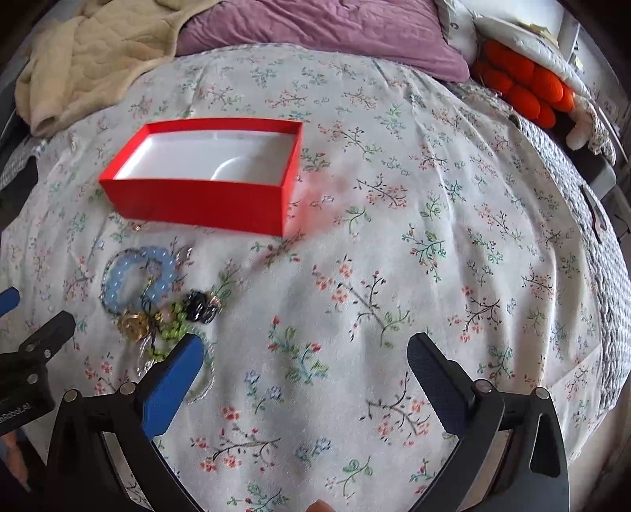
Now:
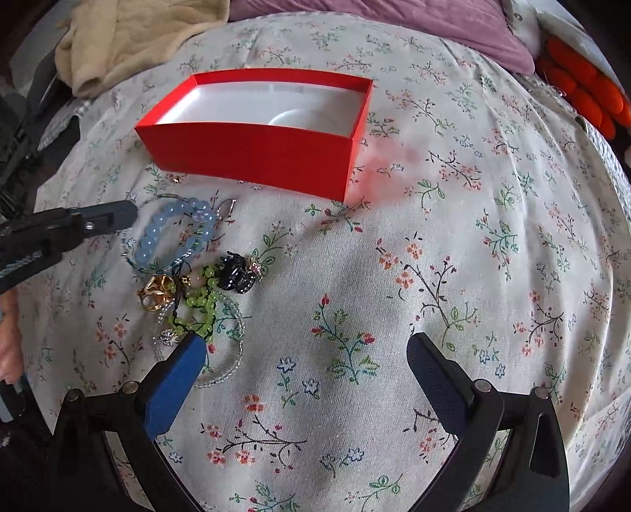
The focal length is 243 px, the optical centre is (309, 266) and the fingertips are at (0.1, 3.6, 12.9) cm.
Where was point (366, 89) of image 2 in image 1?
[297, 132]
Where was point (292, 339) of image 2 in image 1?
[253, 356]
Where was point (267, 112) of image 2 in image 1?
[212, 160]
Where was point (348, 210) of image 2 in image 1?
[286, 244]
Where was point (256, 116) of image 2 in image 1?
[203, 166]
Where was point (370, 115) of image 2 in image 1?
[304, 151]
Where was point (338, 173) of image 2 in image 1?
[275, 215]
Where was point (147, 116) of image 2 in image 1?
[106, 168]
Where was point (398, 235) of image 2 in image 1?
[330, 260]
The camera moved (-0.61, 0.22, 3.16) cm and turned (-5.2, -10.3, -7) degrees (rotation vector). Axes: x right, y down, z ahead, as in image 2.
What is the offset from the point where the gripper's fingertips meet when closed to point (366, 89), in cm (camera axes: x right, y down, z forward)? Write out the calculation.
In image 1: (297, 132)
Lens distortion: too large to triangulate
Depth: about 15.4 cm
Right of the camera: about 4.6 cm
Down from the camera: about -14.3 cm
From the fingertips = (right, down, depth) - fingertips = (4.6, -14.3, 15.4) - (0.1, 3.6, 12.9) = (4.5, -17.9, 2.5) cm
Is that point where the fingertips would close? no
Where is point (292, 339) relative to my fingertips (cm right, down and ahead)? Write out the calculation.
In image 1: (253, 356)
Lens distortion: too large to triangulate
Depth: about 13.4 cm
Right of the camera: about -1.0 cm
Down from the camera: about 4.2 cm
From the fingertips = (right, down, depth) - fingertips = (-1.0, 4.2, 13.4) - (0.1, 3.6, 12.9) = (-1.1, 0.6, 0.5) cm
Is that point where the fingertips would close? yes
